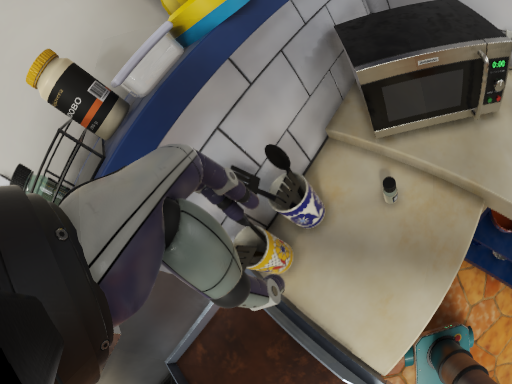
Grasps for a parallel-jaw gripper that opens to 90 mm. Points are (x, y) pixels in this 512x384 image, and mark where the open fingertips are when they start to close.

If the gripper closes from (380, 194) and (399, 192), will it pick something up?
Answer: Yes

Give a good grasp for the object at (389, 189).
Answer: [[380, 189], [399, 186]]

